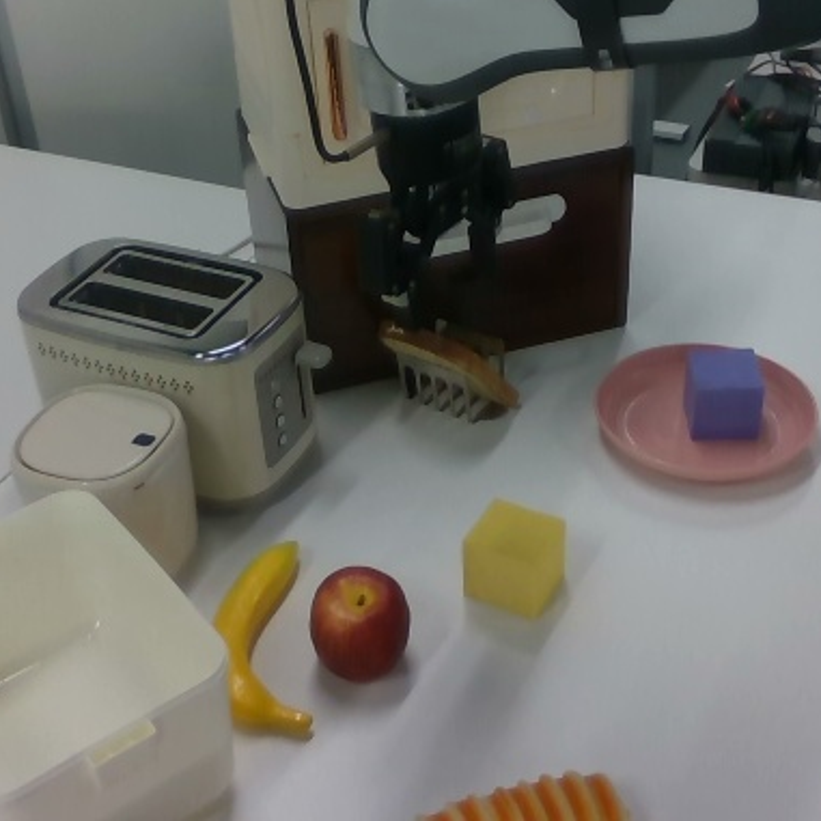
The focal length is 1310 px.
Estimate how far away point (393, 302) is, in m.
0.936
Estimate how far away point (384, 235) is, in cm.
88.5
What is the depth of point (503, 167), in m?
0.964
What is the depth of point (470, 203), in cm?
93.7
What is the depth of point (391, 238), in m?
0.890
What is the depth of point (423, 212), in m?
0.910
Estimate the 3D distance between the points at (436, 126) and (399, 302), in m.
0.135
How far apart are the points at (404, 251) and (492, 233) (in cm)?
9.2
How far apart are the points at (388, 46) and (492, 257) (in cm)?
30.6
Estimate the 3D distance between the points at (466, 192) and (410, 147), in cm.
7.2
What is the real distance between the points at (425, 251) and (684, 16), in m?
0.313
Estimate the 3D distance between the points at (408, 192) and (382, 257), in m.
0.048
